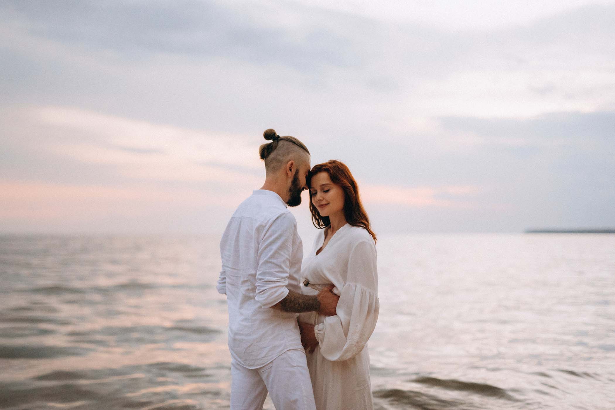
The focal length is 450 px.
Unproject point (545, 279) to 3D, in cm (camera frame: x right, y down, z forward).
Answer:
(1133, 355, 2142)

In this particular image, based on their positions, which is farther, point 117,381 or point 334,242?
point 117,381

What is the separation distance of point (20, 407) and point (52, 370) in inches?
56.8

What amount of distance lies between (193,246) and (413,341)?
58493 millimetres

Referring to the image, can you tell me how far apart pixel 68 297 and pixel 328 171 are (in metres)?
14.8

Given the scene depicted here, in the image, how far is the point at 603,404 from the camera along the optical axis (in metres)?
5.49

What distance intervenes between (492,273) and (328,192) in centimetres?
2502

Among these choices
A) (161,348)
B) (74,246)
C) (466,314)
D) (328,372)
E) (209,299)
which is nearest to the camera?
(328,372)

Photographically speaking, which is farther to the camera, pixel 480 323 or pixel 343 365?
pixel 480 323

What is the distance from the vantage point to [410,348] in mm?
8688

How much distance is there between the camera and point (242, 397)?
2.56 m

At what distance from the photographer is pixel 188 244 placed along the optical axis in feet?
233

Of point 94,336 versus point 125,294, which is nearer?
point 94,336

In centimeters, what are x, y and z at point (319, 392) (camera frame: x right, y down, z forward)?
(7, 121, 290)

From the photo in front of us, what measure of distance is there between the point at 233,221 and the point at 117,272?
23905 mm

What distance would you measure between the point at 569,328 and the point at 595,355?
2659 millimetres

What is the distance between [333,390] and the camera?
287 cm

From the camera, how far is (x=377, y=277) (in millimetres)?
2820

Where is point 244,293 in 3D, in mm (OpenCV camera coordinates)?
(-349, 492, 2498)

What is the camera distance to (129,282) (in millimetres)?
19406

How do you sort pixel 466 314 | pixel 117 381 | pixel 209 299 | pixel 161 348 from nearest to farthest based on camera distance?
pixel 117 381
pixel 161 348
pixel 466 314
pixel 209 299

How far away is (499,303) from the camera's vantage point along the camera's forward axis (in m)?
14.7

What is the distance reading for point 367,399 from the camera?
293 cm
